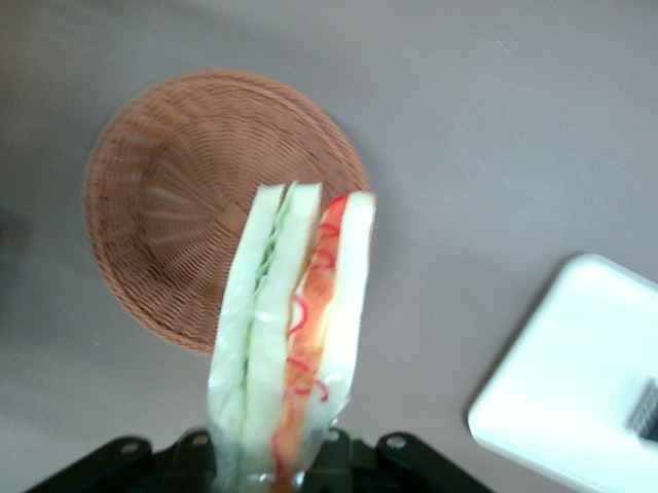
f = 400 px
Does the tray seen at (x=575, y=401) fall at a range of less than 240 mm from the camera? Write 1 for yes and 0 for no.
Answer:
0
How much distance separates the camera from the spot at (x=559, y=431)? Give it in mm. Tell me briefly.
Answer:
Somewhere near 501 mm.
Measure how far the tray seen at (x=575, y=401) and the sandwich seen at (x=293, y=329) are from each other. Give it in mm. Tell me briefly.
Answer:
Around 513 mm.
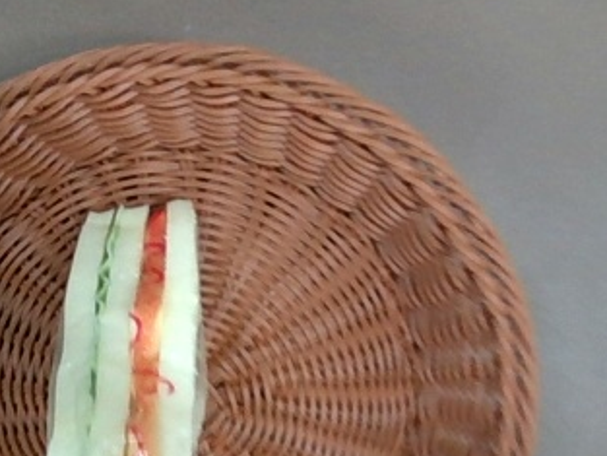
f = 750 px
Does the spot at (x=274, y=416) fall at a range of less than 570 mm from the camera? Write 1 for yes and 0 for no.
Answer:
1
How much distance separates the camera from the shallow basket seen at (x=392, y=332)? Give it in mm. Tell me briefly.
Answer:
Somewhere near 342 mm.
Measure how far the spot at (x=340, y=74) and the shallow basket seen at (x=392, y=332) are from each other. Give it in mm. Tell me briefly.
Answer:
Around 118 mm.
